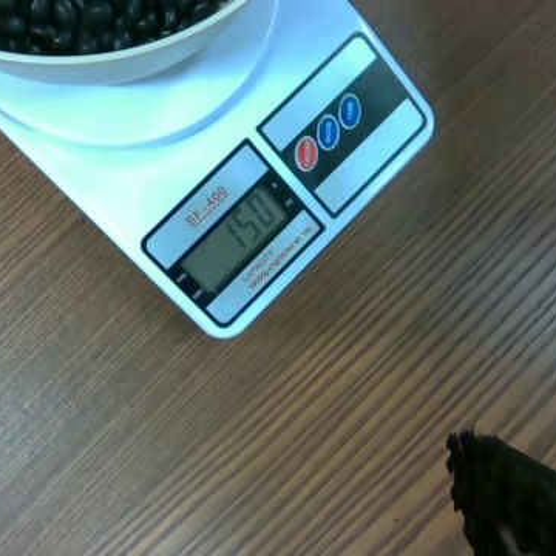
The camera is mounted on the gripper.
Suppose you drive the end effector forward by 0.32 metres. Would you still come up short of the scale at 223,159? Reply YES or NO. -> NO
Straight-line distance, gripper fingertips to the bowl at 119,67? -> The bowl at 119,67 is located 0.111 metres from the end effector's fingertips.
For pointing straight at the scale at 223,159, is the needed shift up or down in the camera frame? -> To point right at the scale at 223,159, the image-frame shift for the gripper is up.
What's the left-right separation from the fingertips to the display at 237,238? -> For the fingers to line up with the display at 237,238, the hand should shift 0.002 metres to the right.
